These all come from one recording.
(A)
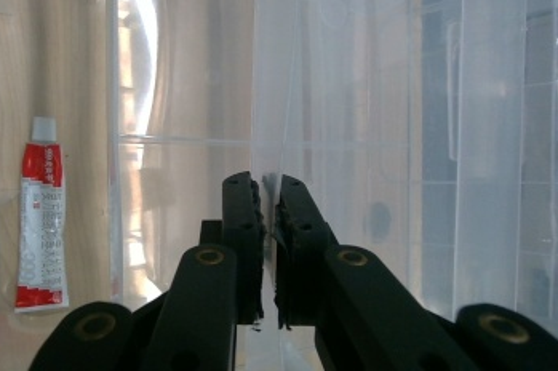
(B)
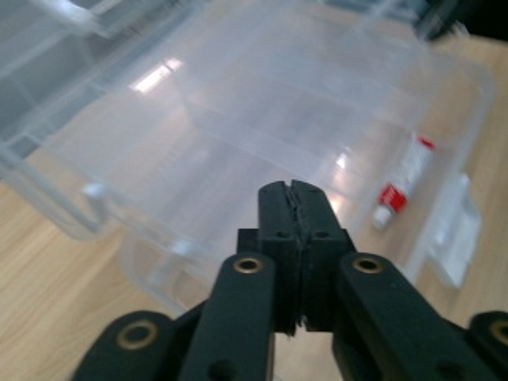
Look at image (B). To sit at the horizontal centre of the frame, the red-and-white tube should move left.
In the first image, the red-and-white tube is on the left.
